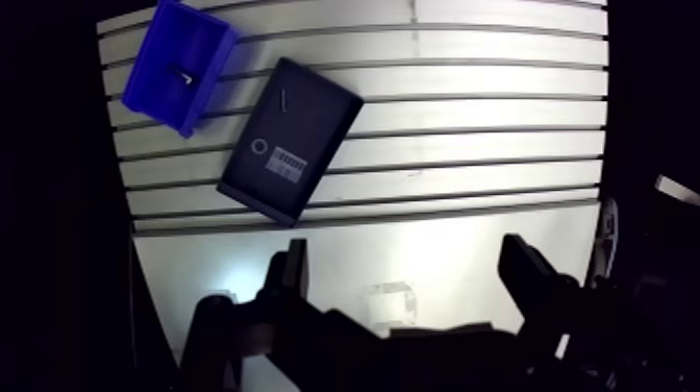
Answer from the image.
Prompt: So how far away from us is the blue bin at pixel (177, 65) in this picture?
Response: 20.4 inches.

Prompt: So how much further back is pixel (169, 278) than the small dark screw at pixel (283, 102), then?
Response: 3.8 inches.

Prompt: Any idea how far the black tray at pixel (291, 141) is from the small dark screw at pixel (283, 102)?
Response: 2.2 inches.

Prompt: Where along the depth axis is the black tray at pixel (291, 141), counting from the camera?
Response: 21.8 inches.

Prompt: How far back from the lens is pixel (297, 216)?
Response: 22.5 inches.

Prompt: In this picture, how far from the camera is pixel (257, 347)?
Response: 5.0 inches.

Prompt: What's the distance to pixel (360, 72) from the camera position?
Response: 20.7 inches.

